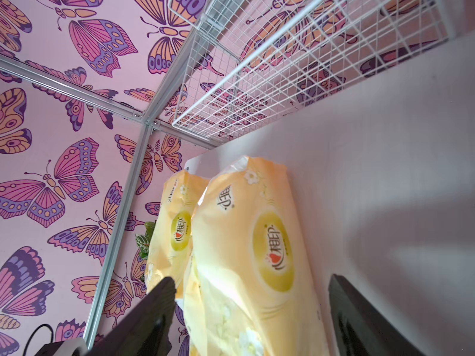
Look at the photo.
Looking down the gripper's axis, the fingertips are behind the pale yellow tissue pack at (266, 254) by 1.5cm.
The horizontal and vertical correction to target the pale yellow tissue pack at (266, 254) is 0.7cm to the right and 0.5cm up.
